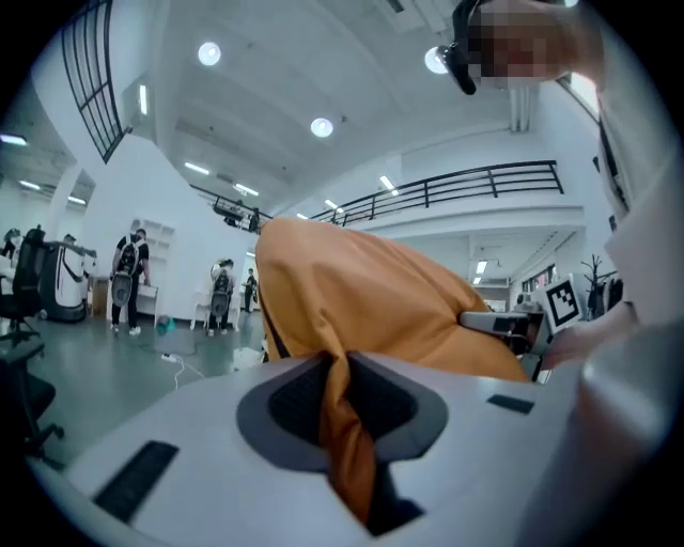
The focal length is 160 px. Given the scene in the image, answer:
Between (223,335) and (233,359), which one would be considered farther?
(223,335)

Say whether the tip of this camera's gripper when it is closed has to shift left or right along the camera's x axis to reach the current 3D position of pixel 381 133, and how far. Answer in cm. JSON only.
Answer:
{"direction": "right", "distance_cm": 113.6}

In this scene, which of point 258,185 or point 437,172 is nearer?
point 437,172

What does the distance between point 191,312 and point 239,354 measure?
6.163ft

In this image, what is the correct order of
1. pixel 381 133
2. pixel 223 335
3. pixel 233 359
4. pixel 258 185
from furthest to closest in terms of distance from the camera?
pixel 258 185
pixel 381 133
pixel 223 335
pixel 233 359

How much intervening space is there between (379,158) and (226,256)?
4698 mm

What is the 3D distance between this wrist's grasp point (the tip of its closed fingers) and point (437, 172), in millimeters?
4164

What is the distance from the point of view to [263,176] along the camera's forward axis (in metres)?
6.027

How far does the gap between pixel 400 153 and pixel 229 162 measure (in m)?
6.425

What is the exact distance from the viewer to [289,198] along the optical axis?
21.815 feet

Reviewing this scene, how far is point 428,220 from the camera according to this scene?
261.6 centimetres

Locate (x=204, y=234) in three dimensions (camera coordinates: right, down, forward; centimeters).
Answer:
(-295.5, -85.7, 284.9)

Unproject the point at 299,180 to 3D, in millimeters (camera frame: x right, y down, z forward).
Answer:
(-1734, -3979, 6164)

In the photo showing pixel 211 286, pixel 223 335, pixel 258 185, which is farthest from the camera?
pixel 258 185

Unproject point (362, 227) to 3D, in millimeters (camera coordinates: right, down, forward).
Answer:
(487, -1039, 3475)

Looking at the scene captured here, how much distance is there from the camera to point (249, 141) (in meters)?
4.231

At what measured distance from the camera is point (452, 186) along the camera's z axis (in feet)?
8.463

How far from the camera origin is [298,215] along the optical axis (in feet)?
29.009

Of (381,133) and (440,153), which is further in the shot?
(381,133)

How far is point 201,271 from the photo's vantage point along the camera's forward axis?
111.16 inches

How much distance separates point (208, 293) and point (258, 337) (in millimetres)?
1382

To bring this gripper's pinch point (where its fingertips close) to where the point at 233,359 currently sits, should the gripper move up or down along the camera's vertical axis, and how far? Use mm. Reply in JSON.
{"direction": "down", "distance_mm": 1144}

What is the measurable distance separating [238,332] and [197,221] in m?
2.567

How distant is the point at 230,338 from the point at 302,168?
622.4cm

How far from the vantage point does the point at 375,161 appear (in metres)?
3.967

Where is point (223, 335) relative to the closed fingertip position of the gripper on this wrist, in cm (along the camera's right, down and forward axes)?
(-225.3, 114.4, 248.8)

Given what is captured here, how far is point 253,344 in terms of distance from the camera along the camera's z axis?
8.546 feet
